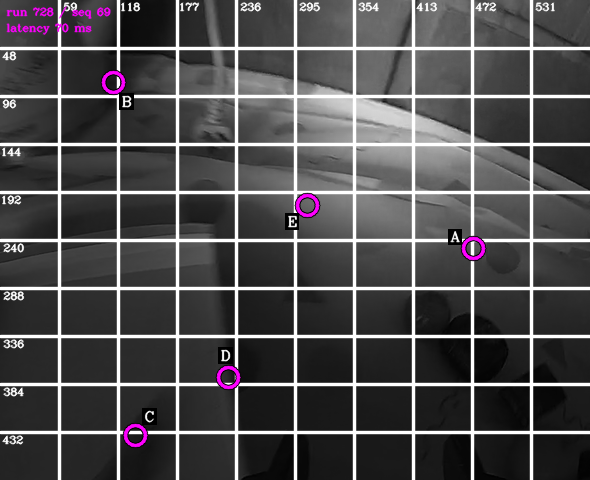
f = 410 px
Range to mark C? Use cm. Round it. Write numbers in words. sixteen centimetres
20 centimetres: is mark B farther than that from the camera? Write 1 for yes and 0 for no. 1
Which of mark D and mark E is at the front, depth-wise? mark D
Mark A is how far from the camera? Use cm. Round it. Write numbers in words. twenty-eight centimetres
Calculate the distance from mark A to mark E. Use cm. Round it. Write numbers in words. thirteen centimetres
